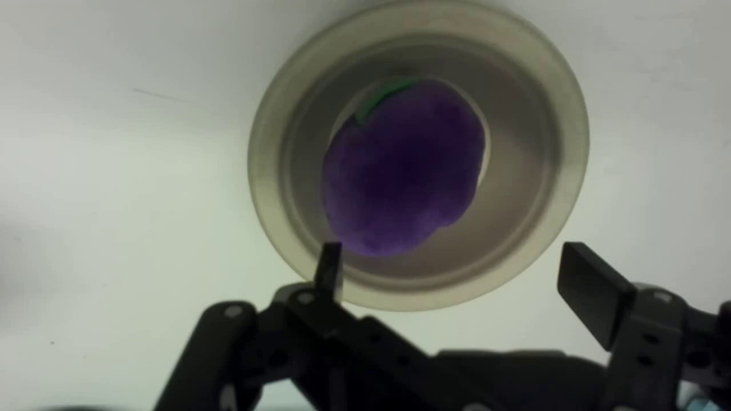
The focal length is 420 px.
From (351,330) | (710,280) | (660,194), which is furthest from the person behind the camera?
(710,280)

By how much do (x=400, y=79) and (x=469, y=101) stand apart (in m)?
0.037

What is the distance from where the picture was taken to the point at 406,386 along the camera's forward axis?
0.256 feet

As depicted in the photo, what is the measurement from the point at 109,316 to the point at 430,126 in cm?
23.7

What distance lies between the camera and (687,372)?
0.115m

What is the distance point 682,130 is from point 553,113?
99 millimetres

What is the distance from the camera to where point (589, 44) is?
20.3cm

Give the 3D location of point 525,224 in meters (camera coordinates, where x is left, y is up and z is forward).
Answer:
(-0.081, -0.009, 0.215)

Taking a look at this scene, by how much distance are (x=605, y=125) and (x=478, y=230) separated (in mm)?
87

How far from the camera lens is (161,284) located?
260 mm

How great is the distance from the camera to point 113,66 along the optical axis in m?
0.199

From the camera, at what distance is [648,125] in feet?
0.736

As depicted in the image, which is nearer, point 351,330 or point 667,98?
point 351,330

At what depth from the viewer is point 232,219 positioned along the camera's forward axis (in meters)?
0.241

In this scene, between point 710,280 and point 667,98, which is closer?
point 667,98

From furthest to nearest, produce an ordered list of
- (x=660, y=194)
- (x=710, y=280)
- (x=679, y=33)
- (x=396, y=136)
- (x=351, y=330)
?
1. (x=710, y=280)
2. (x=660, y=194)
3. (x=679, y=33)
4. (x=396, y=136)
5. (x=351, y=330)

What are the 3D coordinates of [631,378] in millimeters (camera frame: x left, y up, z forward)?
(-50, -32, 79)

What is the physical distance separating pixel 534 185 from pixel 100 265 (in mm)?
251

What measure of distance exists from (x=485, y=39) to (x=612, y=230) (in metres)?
0.157

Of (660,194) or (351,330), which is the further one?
(660,194)

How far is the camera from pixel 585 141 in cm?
18.6

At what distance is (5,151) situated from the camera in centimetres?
21.6

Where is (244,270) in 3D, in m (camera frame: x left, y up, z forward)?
(0.076, -0.039, 0.258)
